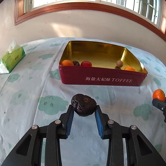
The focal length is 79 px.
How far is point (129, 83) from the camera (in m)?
0.184
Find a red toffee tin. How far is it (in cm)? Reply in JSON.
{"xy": [102, 79], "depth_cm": 17.3}
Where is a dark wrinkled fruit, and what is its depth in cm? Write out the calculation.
Position in the image: (83, 104)
Opposite edges: (71, 102), (95, 109)
Size in the image = √((95 − 71)² + (109 − 102)²) = 25 px
Actual size ≈ 3.6 cm
Distance from the camera = focal length × actual size ÷ size in the image = 79 × 3.6 ÷ 25 = 11.4 cm
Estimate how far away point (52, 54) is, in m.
0.281
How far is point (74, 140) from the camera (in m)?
0.107
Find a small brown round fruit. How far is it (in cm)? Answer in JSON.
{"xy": [119, 63], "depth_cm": 23.1}
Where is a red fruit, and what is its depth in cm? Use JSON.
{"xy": [86, 63], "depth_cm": 19.9}
